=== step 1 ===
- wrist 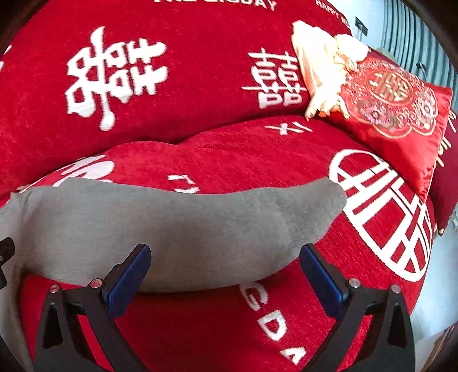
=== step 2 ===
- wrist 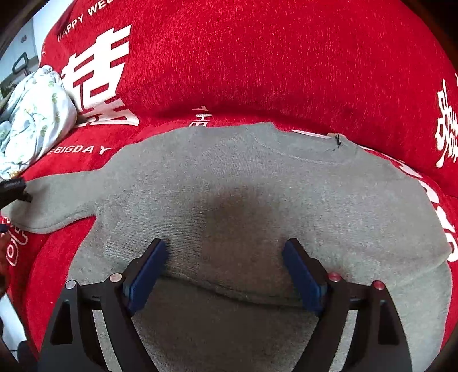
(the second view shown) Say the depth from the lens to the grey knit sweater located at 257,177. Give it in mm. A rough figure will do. 170
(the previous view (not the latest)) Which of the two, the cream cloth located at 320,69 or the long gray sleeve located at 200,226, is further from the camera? cream cloth
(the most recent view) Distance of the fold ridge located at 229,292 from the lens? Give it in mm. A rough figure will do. 95
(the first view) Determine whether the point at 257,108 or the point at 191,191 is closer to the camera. point at 191,191
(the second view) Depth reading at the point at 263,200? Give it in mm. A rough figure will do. 150
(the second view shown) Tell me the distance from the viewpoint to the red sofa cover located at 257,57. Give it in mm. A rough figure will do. 188
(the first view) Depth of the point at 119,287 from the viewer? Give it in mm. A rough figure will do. 65
